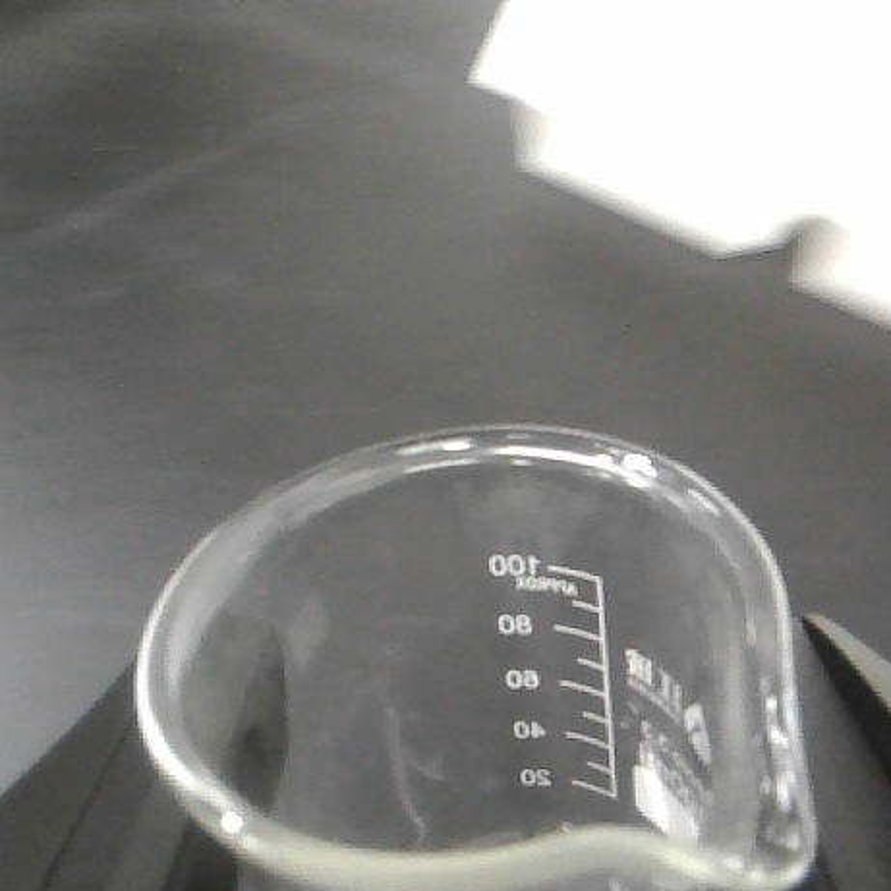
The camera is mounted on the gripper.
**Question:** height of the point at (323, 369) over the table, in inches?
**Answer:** 0.0 inches.

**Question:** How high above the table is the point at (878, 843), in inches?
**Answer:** 7.4 inches.

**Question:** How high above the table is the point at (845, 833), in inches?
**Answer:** 7.4 inches.

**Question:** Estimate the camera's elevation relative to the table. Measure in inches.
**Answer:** 10.4 inches.

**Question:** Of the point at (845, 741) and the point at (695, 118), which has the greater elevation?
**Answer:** The point at (845, 741).

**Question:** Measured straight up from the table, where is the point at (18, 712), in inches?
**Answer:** 0.0 inches.

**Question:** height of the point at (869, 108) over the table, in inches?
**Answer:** 3.4 inches.

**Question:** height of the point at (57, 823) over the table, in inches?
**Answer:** 7.5 inches.

